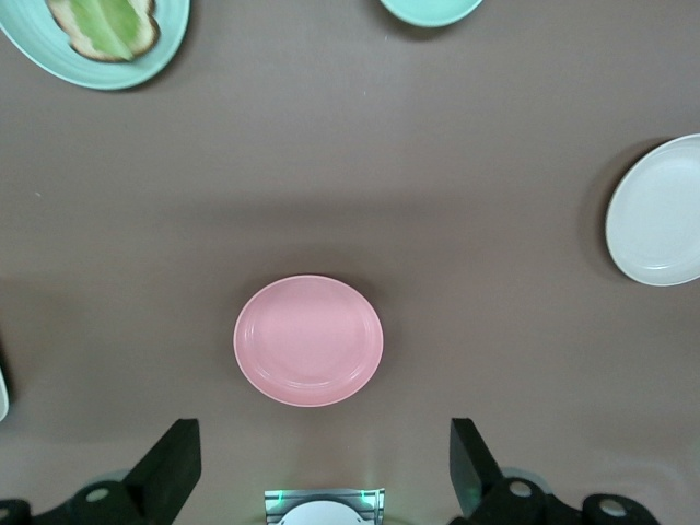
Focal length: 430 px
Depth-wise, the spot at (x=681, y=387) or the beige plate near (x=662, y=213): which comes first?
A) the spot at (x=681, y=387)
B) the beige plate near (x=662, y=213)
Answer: B) the beige plate near (x=662, y=213)
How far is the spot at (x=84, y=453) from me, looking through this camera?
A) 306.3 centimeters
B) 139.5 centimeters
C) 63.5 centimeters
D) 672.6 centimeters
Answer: C) 63.5 centimeters
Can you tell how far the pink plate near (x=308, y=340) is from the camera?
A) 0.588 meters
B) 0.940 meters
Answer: A) 0.588 meters
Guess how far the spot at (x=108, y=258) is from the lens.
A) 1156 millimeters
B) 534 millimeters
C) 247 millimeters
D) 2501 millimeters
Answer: B) 534 millimeters
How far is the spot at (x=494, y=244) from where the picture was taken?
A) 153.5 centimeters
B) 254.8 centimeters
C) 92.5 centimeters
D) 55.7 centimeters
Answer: D) 55.7 centimeters
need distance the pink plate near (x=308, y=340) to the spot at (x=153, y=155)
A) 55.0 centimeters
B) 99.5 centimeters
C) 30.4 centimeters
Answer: C) 30.4 centimeters
